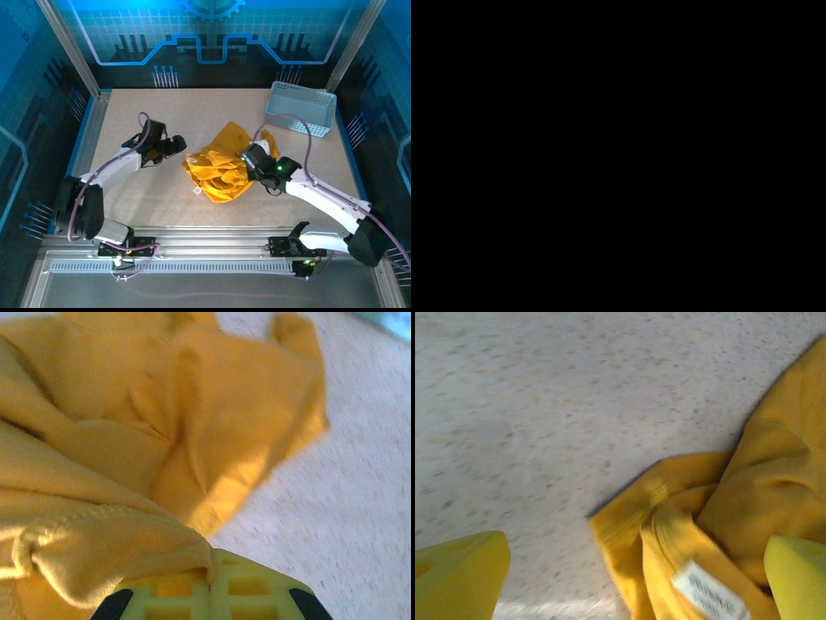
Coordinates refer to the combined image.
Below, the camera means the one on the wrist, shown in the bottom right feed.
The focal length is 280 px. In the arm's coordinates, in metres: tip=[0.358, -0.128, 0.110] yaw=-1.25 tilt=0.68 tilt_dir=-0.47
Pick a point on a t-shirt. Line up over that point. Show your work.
T-shirt: at (778, 481)
Spot straight below the gripper: (559, 497)
Error right in the image: about 0.133 m
Error up in the image: about 0.008 m
Image right, in the arm's axes = (cos(yaw), sin(yaw)) = (cos(-1.25), sin(-1.25)) = (0.315, -0.949)
Image up, in the arm's axes = (-sin(yaw), cos(yaw)) = (0.949, 0.315)
Move = error right * image right + error up * image up = 0.133 * (0.315, -0.949) + 0.008 * (0.949, 0.315) = (0.049, -0.124) m
Goal = tip + move = (0.358, -0.128) + (0.049, -0.124) = (0.407, -0.252) m
Distance to move = sqrt(0.049^2 + (-0.124)^2) = 0.133 m
Lined up before the move (within 0.02 m)? 0.133 >= 0.02, so no
